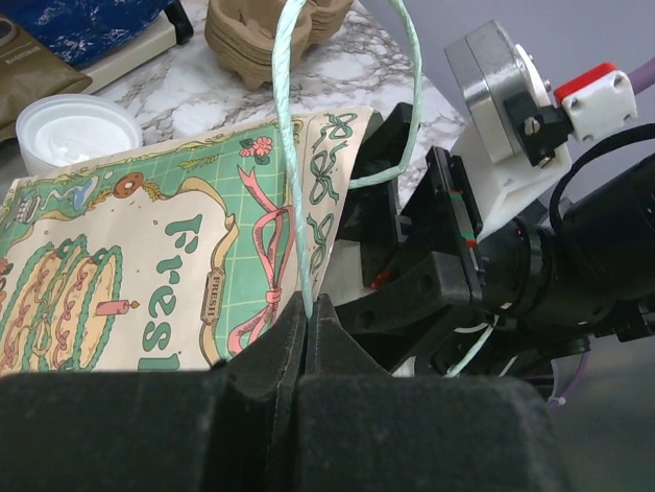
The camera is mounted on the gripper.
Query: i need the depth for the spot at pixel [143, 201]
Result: 21.9 cm
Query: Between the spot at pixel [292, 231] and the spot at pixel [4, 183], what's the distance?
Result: 33.9 cm
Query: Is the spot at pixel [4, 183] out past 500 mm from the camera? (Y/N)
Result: N
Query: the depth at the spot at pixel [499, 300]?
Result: 21.6 cm
